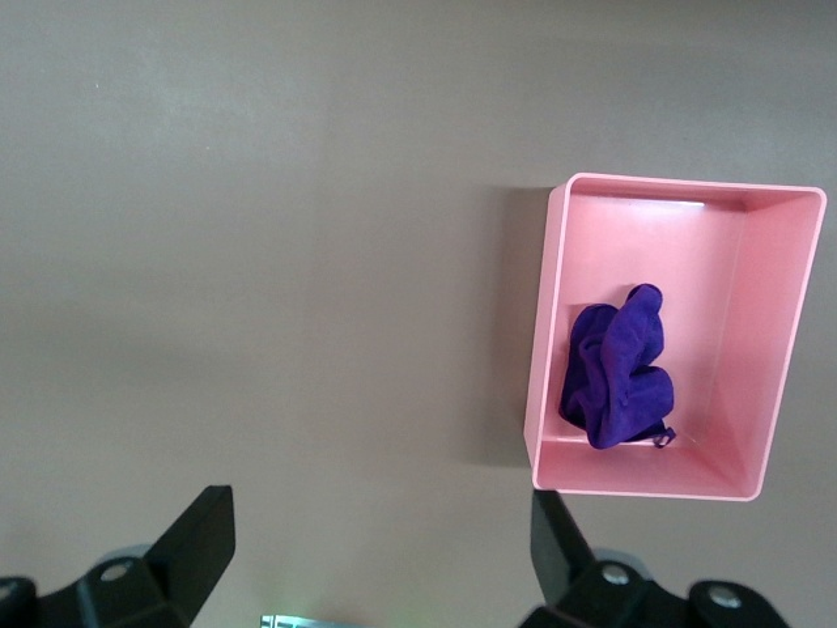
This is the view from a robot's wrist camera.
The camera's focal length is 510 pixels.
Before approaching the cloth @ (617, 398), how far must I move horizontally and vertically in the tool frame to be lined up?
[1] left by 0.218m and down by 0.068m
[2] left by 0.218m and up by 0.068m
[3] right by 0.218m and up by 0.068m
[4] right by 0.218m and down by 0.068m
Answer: [4]
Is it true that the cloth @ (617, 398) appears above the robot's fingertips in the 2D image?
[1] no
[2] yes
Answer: [2]
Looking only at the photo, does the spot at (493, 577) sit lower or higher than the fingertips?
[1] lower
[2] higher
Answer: [1]
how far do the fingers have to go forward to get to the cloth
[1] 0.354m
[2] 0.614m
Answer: [1]
